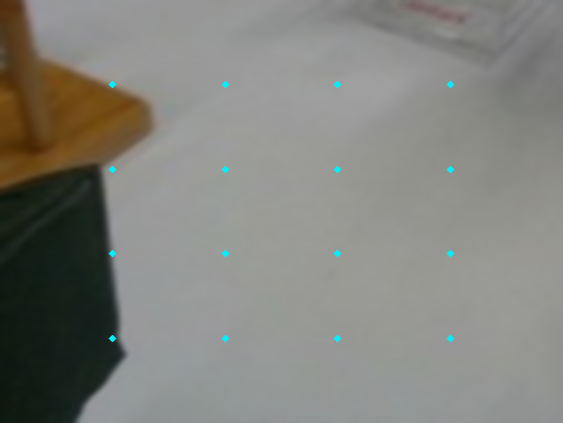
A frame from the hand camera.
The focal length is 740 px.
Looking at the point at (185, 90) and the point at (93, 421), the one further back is the point at (185, 90).
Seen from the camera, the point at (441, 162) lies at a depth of 30.5 centimetres.
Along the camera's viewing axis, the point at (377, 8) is 39.2 centimetres out.
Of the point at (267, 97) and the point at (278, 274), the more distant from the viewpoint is the point at (267, 97).
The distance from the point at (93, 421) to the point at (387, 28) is 25.4 centimetres.
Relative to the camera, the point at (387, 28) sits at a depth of 39.0 centimetres.
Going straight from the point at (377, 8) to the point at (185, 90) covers 11.7 centimetres.
